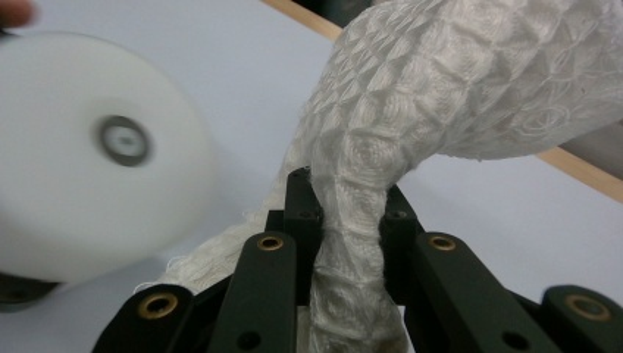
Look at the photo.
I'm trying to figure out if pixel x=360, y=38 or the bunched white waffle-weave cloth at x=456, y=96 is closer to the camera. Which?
the bunched white waffle-weave cloth at x=456, y=96
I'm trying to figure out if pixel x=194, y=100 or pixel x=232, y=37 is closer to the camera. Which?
pixel x=194, y=100
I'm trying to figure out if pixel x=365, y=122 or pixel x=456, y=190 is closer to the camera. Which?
pixel x=365, y=122
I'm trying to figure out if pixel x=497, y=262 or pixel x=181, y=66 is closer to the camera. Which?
pixel x=497, y=262
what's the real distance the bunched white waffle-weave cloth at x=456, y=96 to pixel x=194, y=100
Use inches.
roughly 10.8 in
